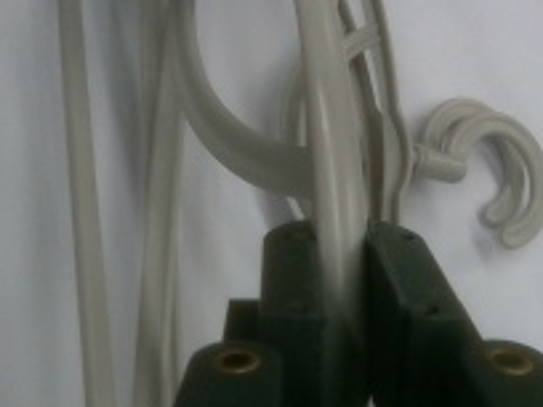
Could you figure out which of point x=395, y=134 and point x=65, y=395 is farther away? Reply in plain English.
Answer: Point x=395, y=134.
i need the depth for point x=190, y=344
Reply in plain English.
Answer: Close to 8.6 inches.
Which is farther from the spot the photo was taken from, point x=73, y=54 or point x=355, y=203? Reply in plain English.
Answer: That's point x=73, y=54.
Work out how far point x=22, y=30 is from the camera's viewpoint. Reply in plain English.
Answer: It's roughly 9.3 inches from the lens.
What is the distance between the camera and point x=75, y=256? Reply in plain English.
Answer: It's 8.5 inches away.
